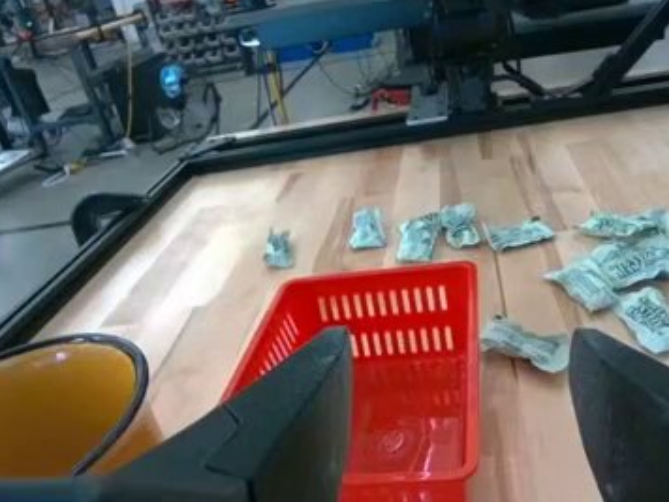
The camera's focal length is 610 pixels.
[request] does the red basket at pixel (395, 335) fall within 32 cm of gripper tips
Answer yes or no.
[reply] yes
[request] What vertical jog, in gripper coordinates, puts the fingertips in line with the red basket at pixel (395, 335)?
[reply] 8.6 cm down
